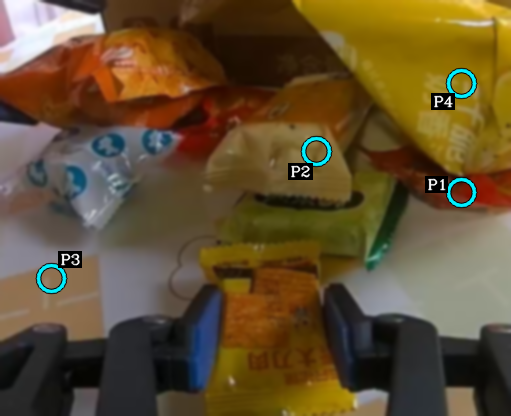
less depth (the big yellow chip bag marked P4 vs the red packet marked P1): The big yellow chip bag
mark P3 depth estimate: 21.3 cm
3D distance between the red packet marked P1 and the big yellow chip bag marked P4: 4.8 cm
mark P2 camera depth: 17.8 cm
